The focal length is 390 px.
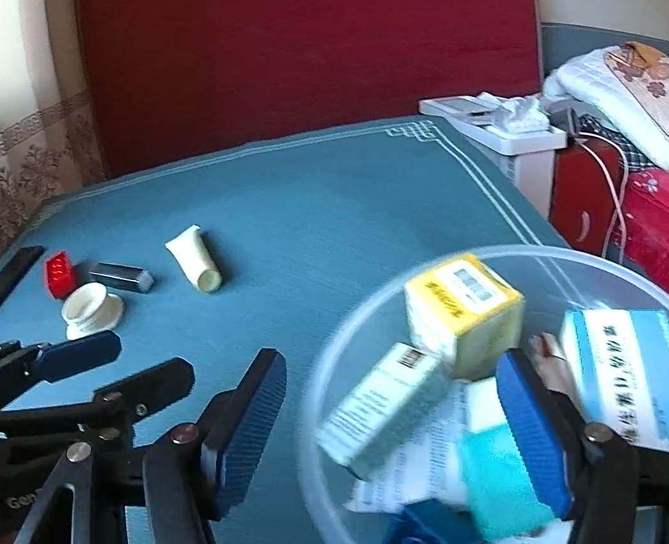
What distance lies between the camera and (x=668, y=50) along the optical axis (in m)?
1.422

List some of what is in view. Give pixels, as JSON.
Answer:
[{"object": "clear round bowl", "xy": [328, 379]}]

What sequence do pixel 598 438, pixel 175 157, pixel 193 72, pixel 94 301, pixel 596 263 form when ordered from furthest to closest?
pixel 175 157, pixel 193 72, pixel 94 301, pixel 596 263, pixel 598 438

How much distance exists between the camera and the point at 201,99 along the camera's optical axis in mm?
1159

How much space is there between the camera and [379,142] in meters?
0.527

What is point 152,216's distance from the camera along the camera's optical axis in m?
0.458

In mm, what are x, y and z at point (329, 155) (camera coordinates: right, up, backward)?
(-9, 156, -513)

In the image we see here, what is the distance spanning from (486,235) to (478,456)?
218 millimetres

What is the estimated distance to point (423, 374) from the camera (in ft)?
0.551

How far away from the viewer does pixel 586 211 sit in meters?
0.974

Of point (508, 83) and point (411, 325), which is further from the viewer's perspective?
point (508, 83)

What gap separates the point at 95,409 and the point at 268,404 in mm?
70

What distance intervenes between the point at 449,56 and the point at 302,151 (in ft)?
3.353

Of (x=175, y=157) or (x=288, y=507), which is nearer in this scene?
(x=288, y=507)

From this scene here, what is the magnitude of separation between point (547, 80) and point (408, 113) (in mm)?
656

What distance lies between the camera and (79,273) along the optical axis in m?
0.382

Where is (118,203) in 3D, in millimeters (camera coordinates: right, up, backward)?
(-328, 97, -519)

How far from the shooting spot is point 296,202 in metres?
0.420
